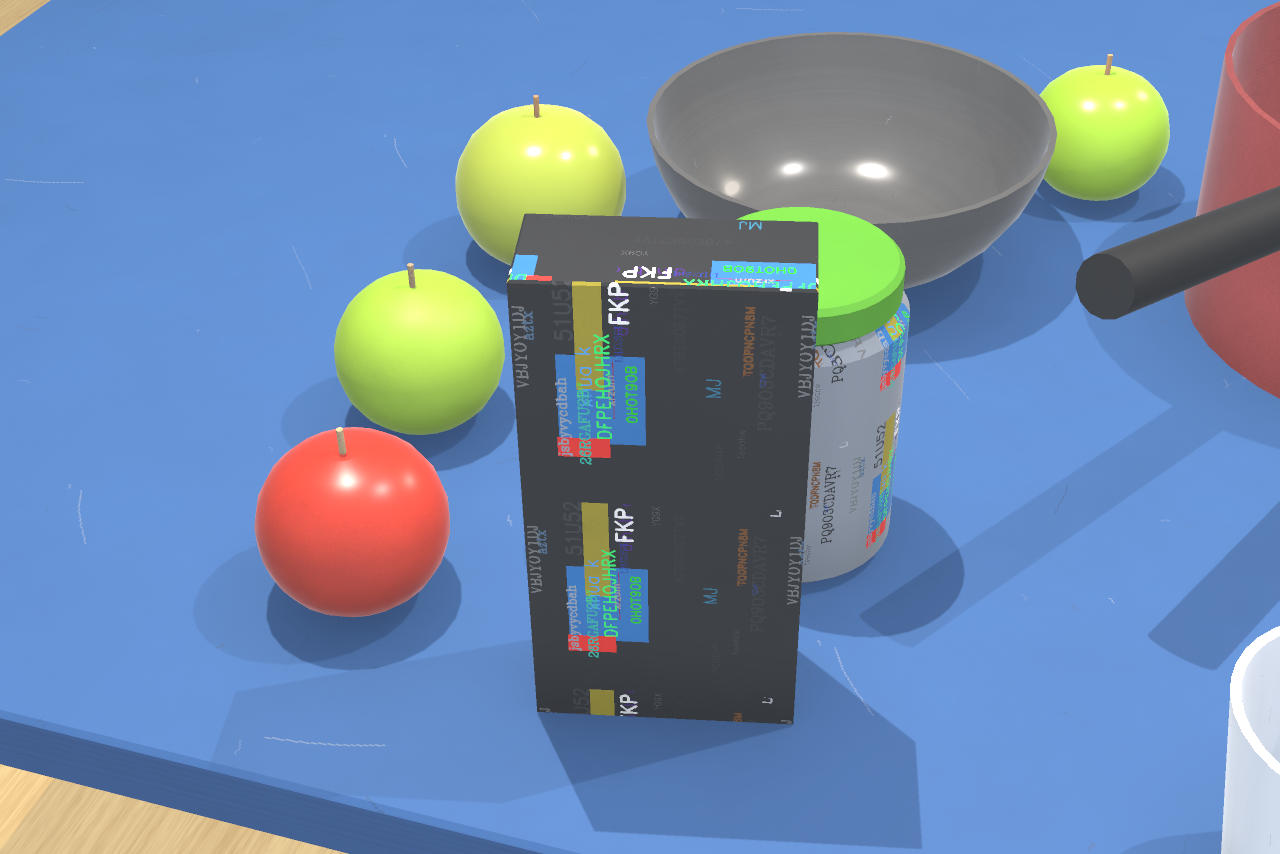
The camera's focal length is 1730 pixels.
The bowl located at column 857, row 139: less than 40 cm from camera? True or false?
false
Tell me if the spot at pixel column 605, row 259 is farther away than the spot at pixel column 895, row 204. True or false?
false
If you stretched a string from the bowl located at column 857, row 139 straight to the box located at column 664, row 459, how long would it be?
39.5 cm
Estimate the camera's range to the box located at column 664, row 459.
52.2 cm
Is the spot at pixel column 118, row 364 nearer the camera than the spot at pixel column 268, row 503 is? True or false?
false
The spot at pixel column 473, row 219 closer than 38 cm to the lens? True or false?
false
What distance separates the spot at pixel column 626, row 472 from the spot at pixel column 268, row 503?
14.9 cm
